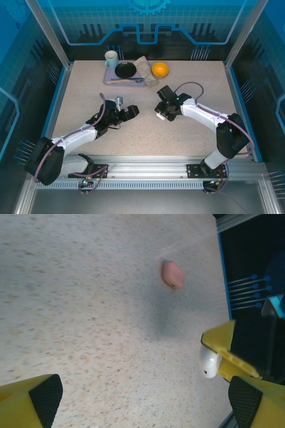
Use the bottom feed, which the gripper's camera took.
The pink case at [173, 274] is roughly 6cm across.
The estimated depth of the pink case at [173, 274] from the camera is 33cm.
